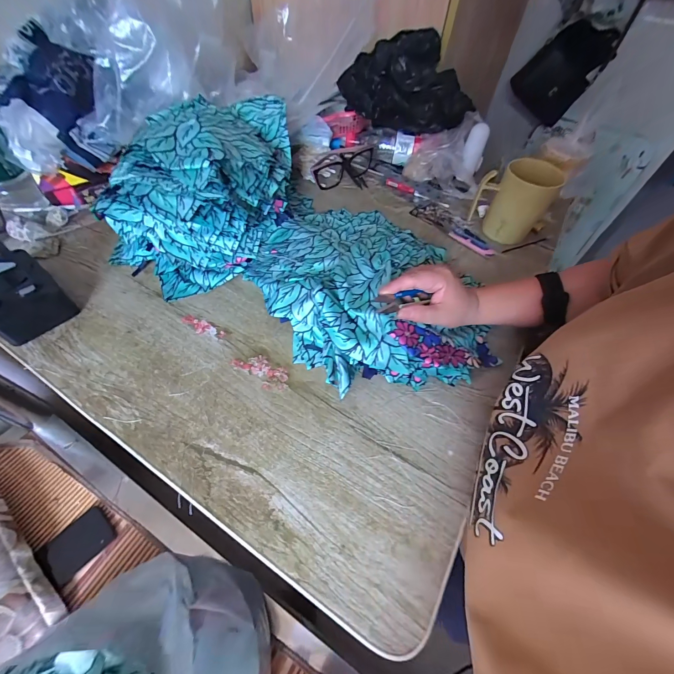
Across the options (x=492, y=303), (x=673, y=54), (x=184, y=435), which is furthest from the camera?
(x=673, y=54)

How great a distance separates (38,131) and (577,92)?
156.1 centimetres

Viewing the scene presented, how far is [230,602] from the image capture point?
0.412 meters

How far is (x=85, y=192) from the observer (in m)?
0.507

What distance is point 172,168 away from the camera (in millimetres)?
386

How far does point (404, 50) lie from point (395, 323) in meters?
0.556

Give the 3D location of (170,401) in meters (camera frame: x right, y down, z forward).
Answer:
(-0.185, 0.072, 0.350)

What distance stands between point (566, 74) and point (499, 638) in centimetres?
157.2

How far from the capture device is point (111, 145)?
1.622 ft

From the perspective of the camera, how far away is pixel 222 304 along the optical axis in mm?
430

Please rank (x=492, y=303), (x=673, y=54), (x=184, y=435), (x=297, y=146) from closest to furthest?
1. (x=184, y=435)
2. (x=492, y=303)
3. (x=297, y=146)
4. (x=673, y=54)

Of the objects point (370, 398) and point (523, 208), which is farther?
point (523, 208)

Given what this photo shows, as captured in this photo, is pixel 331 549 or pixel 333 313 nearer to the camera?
pixel 331 549

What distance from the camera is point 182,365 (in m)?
0.375

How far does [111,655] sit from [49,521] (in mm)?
426

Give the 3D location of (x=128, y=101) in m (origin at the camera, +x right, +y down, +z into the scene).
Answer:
(-0.330, -0.373, 0.499)

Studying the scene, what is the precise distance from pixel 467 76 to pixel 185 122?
33.60 inches

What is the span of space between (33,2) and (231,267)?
0.451 metres

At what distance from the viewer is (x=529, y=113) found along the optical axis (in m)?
1.129

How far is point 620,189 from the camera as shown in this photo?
1224mm

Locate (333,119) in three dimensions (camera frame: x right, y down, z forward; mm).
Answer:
(-8, -439, 635)

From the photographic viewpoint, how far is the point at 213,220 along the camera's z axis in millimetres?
408

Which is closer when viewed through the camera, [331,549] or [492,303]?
[331,549]
